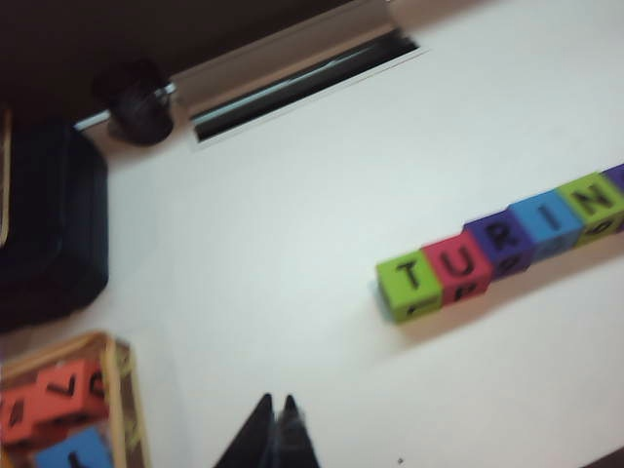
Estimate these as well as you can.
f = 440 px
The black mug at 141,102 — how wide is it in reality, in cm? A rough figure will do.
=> My estimate is 10 cm.
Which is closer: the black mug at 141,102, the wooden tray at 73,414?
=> It's the wooden tray.
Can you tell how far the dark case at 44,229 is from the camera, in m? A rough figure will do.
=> Its depth is about 0.50 m.
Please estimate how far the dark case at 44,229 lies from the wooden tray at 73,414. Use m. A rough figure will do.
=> My estimate is 0.21 m.
